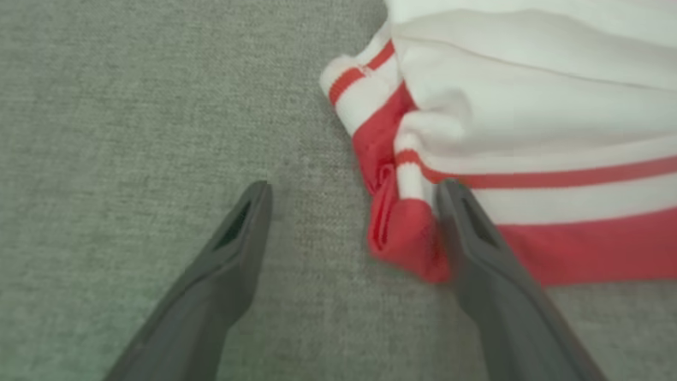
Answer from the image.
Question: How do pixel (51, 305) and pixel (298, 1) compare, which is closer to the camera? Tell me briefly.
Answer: Pixel (51, 305), I think.

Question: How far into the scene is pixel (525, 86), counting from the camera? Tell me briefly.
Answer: The camera is 10.5 cm from pixel (525, 86).

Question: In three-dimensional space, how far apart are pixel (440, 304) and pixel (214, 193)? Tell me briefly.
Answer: I'd say 6.0 cm.

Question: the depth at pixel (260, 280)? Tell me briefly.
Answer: About 9.5 cm.

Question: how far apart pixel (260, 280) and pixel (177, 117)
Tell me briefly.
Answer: ~5.1 cm

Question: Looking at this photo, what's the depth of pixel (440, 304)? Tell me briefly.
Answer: Estimated at 9.4 cm.

